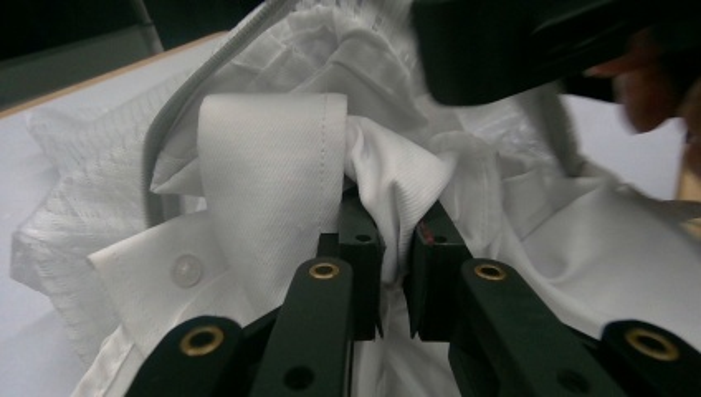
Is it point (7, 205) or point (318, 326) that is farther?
point (7, 205)

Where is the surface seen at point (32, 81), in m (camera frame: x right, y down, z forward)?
(-1.124, -0.413, 1.257)

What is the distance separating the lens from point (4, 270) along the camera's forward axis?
197mm

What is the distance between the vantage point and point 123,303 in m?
0.124

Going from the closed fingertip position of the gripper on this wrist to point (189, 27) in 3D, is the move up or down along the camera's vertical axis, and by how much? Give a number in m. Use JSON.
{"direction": "up", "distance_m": 0.747}

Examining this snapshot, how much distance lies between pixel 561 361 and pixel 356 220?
0.051 meters

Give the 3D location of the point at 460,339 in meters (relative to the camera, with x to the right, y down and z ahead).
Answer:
(0.022, 0.029, 0.073)

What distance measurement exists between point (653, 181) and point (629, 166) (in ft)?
0.060

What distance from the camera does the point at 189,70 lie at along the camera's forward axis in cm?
39.6

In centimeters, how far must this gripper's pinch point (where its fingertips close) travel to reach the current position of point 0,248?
23.6

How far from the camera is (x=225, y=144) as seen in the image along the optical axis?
0.098 metres

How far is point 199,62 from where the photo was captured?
414 millimetres

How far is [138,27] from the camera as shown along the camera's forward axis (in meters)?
1.430

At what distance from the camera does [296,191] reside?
97 millimetres

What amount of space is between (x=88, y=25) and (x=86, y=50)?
8.9 cm

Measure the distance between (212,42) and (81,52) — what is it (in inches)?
49.19

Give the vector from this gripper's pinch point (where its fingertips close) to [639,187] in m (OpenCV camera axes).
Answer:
(0.181, -0.015, 0.122)

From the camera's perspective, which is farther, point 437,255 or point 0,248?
point 0,248

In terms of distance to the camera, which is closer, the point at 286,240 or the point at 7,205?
the point at 286,240

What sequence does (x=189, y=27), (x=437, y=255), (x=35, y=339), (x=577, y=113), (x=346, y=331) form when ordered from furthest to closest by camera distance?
(x=189, y=27), (x=577, y=113), (x=35, y=339), (x=437, y=255), (x=346, y=331)

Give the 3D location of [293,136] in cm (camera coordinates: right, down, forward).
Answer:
(-1.5, -1.7, 9.6)

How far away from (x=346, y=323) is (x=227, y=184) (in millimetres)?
58

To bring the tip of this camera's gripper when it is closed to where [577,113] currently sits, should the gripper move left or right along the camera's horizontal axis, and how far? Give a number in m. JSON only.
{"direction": "right", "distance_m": 0.186}

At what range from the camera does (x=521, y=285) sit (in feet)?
0.222

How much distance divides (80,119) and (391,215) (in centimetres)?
34.2

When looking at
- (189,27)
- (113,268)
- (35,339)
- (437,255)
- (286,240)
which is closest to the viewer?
(437,255)

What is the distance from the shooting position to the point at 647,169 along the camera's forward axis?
0.248 meters
